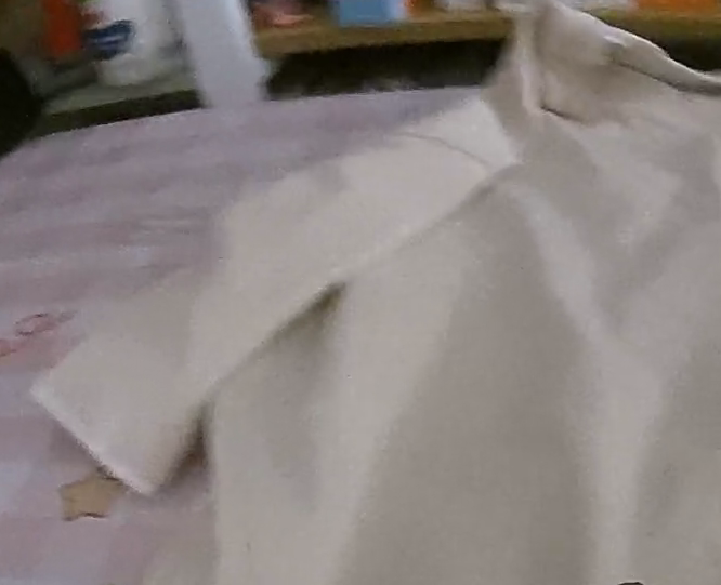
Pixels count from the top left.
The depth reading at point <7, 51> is 59.6 centimeters.
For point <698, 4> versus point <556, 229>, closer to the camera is point <556, 229>.
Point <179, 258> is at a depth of 38.7 centimeters.
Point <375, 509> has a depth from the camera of 23.7 centimeters.
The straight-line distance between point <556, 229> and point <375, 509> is 16.2 centimeters.
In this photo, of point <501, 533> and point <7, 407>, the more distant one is point <7, 407>.
